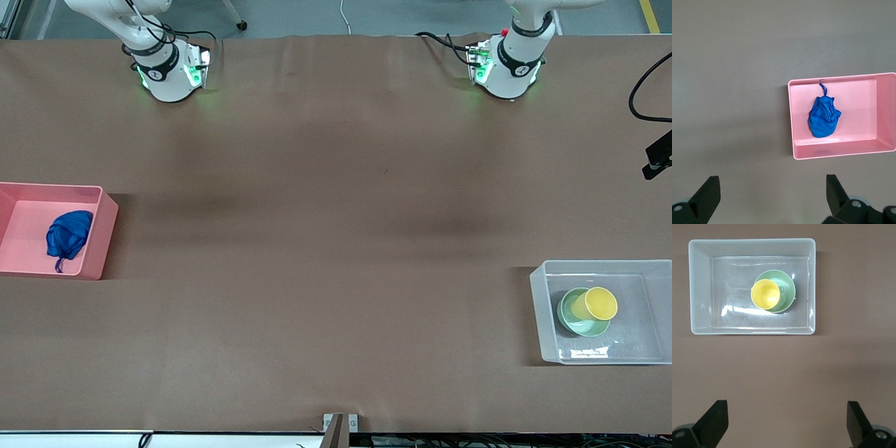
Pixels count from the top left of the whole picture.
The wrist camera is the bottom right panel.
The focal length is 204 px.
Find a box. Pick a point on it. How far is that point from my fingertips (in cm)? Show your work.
Where the fingertips would meet: pixel (787, 413), depth ≈ 16.4 cm
Box: pixel (699, 288), depth ≈ 55.4 cm
Ahead = object depth - fingertip depth = 55.4 - 16.4 = 39.0 cm
Right of the fingertips ≈ -26.7 cm
Down from the fingertips ≈ -19.6 cm
Distance = sqrt(ahead^2 + right^2 + down^2) = sqrt(39.0^2 + (-26.7)^2 + (-19.6)^2) = 51.2 cm
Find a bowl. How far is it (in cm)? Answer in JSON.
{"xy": [787, 288], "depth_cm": 59.2}
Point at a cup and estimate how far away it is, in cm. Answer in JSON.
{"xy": [765, 293], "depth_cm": 54.4}
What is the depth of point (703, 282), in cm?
57.2
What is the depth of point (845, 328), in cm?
61.5
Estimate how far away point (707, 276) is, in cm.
59.7
